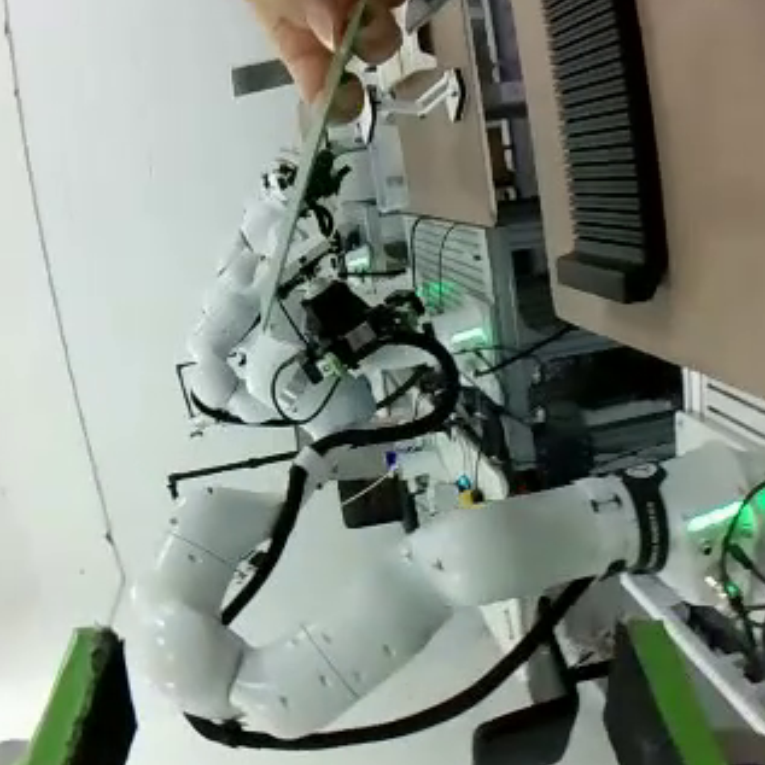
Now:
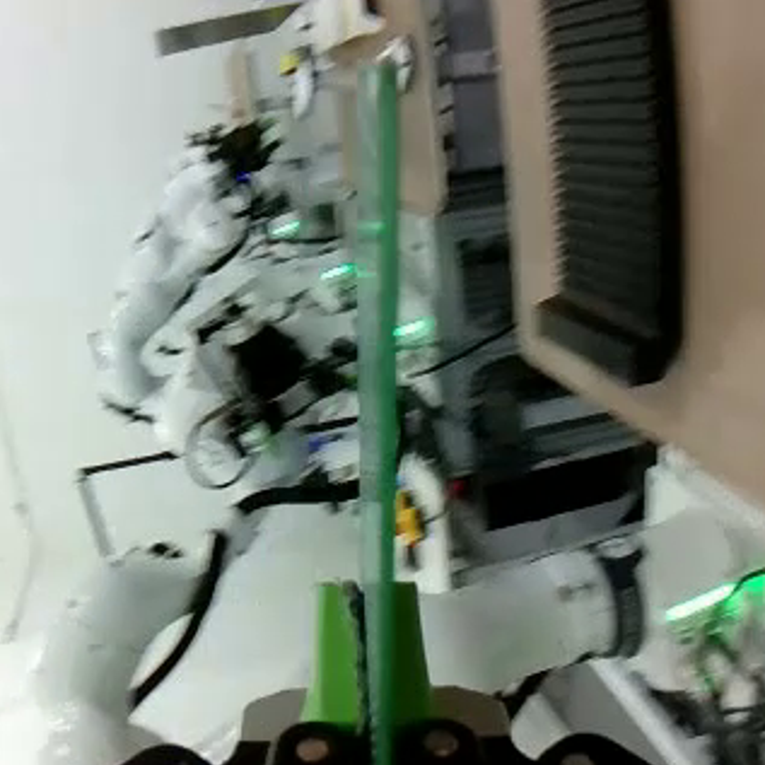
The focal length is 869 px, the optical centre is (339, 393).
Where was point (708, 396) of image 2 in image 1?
[690, 307]
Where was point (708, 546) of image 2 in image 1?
[722, 468]
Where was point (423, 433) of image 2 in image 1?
[489, 433]
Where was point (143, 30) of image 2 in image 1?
[219, 70]
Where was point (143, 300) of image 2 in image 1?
[227, 310]
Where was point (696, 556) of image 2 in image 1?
[712, 478]
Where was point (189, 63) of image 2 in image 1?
[263, 108]
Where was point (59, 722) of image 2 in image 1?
[155, 618]
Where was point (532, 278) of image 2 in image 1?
[559, 244]
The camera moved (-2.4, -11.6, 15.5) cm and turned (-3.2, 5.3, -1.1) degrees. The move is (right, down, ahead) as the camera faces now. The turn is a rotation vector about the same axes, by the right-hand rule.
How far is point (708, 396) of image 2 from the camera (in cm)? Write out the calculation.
Match in image 1: (690, 307)
Lens distortion: too large to triangulate
Depth ≈ 60.5 cm
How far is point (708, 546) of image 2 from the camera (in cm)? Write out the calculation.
Match in image 1: (722, 468)
Lens distortion: too large to triangulate
Depth ≈ 83.1 cm
